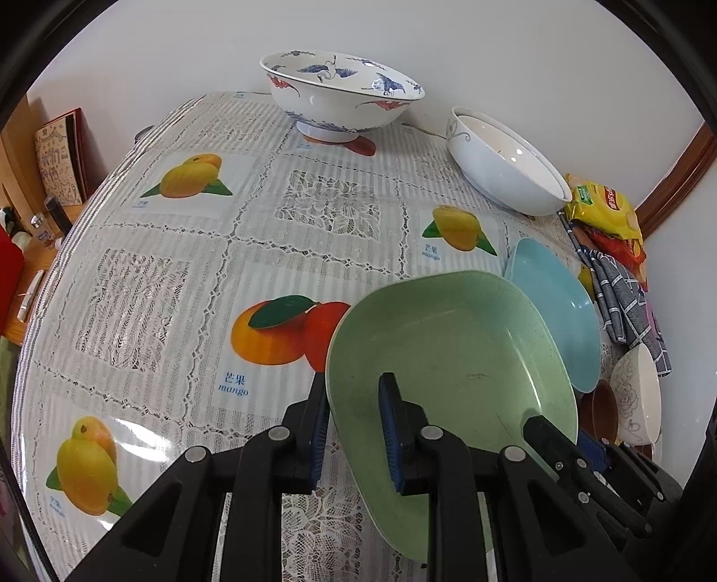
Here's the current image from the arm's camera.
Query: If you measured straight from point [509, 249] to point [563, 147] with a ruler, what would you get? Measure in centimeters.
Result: 34.0
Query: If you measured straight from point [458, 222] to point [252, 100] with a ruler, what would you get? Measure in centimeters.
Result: 31.8
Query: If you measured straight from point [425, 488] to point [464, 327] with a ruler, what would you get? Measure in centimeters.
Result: 11.2
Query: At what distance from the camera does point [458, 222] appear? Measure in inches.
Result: 9.2
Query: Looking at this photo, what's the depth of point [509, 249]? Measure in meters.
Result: 0.252
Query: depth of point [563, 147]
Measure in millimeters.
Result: 330
